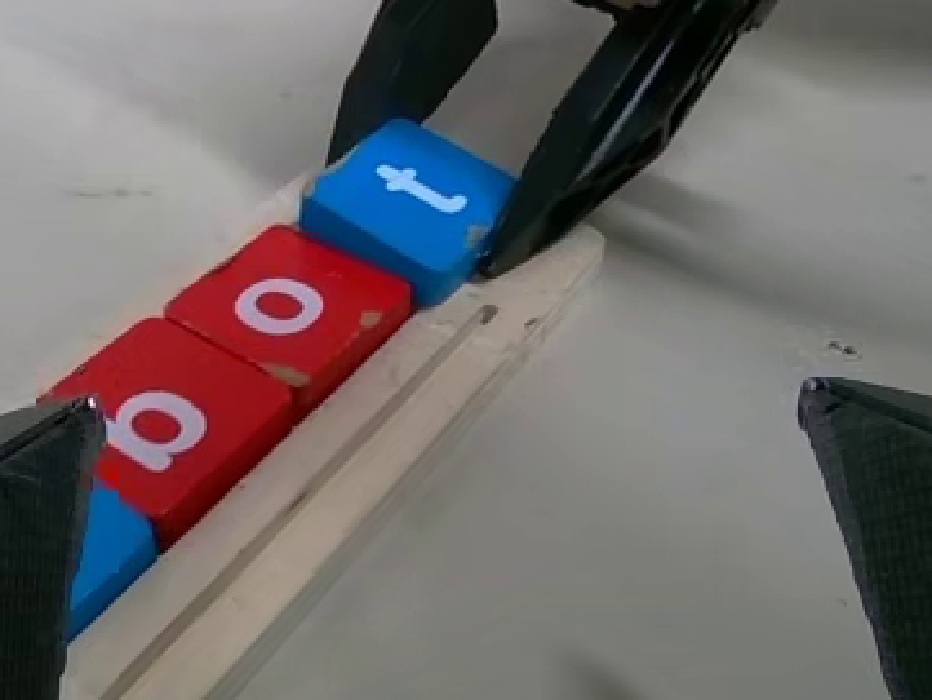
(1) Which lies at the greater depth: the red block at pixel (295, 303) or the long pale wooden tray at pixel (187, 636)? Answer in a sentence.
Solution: For the red block at pixel (295, 303) versus the long pale wooden tray at pixel (187, 636), the deeper object is the red block.
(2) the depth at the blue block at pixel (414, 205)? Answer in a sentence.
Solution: The camera is separated from the blue block at pixel (414, 205) by 0.186 m.
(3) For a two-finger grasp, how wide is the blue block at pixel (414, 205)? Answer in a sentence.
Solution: Measured across, the blue block at pixel (414, 205) comes to 0.032 m.
